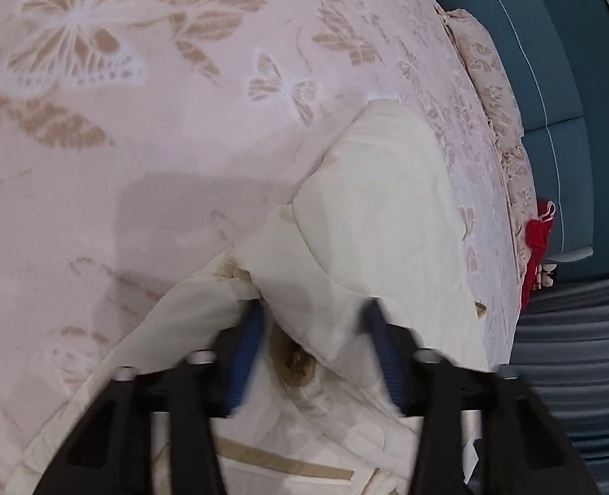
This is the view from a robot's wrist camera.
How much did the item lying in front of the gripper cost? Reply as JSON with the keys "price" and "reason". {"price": null, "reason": "The photo doesn't show what the item cost."}
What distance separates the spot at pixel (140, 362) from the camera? The depth is 91 mm.
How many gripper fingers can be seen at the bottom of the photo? Two gripper fingers can be seen.
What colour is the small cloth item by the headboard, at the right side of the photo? Mostly red
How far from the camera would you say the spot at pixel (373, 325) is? About 108 mm.
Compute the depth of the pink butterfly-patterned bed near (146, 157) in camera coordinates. About 107 mm.
